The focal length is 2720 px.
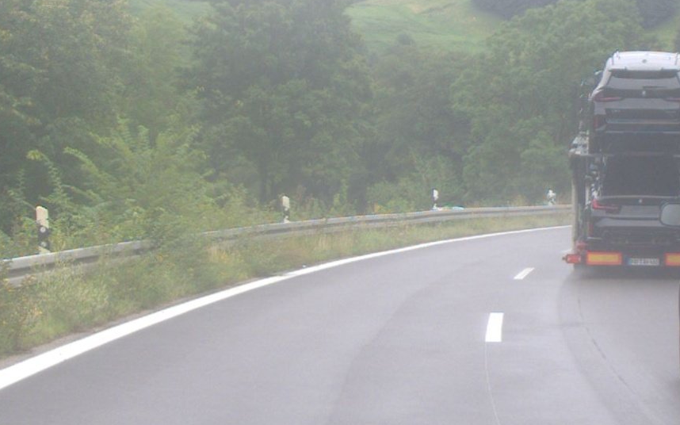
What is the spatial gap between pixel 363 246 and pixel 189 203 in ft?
51.4

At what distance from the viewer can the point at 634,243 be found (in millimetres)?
43841

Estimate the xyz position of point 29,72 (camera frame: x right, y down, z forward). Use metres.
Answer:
(-6.24, -2.79, 54.59)

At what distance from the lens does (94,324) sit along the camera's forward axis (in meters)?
26.9

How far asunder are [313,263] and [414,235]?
19761 mm

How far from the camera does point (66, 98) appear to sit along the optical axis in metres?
55.3

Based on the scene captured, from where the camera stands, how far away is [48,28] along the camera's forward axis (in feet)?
181

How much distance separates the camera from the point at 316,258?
46.8 m

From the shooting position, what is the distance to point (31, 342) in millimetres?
23518

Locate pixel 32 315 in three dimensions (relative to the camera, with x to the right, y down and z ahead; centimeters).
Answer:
(-269, 90, 2383)

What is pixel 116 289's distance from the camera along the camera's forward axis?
1116 inches

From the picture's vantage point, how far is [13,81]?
55.7m

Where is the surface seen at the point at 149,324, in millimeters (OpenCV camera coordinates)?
(-1894, 1108, 26952)

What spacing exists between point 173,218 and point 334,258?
1050 cm

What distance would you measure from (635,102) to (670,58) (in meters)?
0.89

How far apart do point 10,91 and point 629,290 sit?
1618 cm

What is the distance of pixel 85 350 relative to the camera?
23.0 m

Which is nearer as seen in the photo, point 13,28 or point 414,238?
point 13,28

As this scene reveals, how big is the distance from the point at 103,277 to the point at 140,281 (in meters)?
2.06
